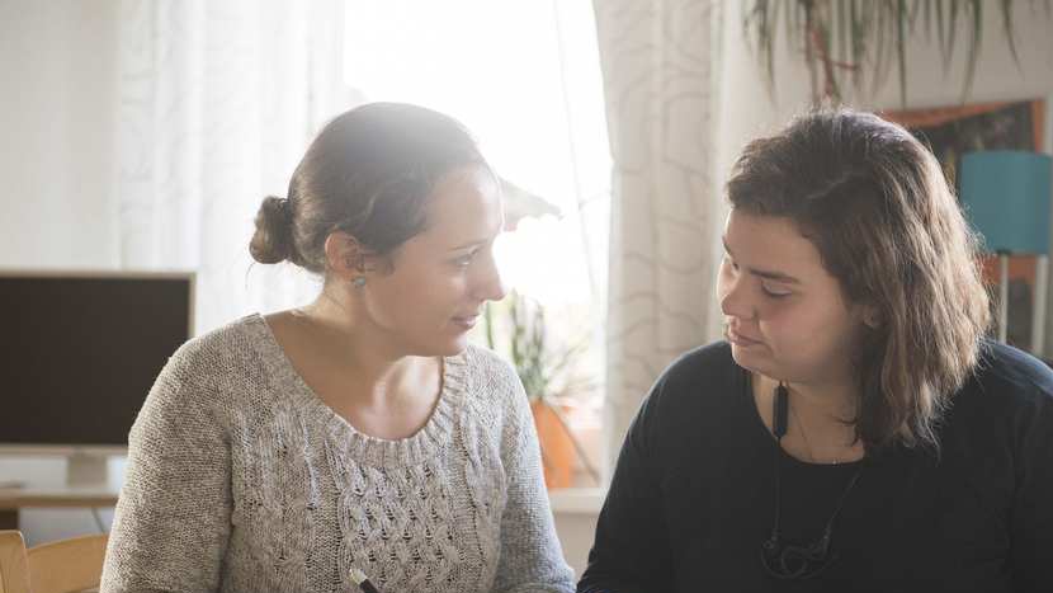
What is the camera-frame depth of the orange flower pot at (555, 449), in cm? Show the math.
Opposite edges: (542, 399), (559, 489)
True size across the line of sight ≈ 24.3 cm
Size in the image = √((559 - 542)² + (489 - 399)²) = 92 px
Focal length ≈ 1350 px
Depth = focal length × true size / size in the image = 1350 × 24.3 / 92 = 356.6 cm
